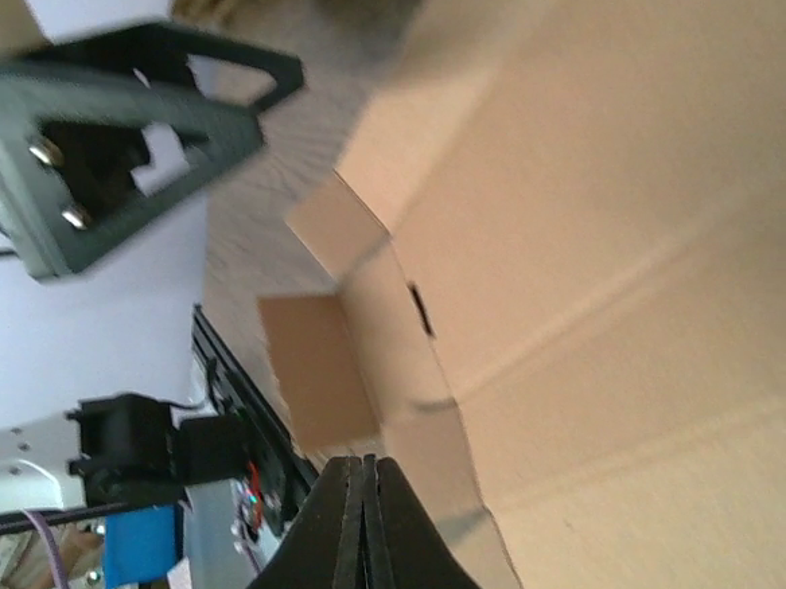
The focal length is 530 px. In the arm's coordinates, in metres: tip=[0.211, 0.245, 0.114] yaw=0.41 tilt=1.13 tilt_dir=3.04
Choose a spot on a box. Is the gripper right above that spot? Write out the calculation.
Box: pixel (548, 219)
Going straight down, the gripper lands at: (699, 425)
Gap right in the picture ≈ -0.052 m
Gap up in the picture ≈ 0.065 m
Picture right, in the arm's axes = (cos(yaw), sin(yaw)) = (cos(0.41), sin(0.41)) = (0.917, 0.399)
Picture up, in the arm's axes = (-sin(yaw), cos(yaw)) = (-0.399, 0.917)
Move = gap right × picture right + gap up × picture up = -0.052 × (0.917, 0.399) + 0.065 × (-0.399, 0.917) = (-0.074, 0.039) m
Target = tip + move = (0.211, 0.245) + (-0.074, 0.039) = (0.137, 0.284) m
Distance to move = √((-0.074)² + 0.039²) = 0.084 m
Lined up (within 0.02 m)? 0.084 ≥ 0.02, so no
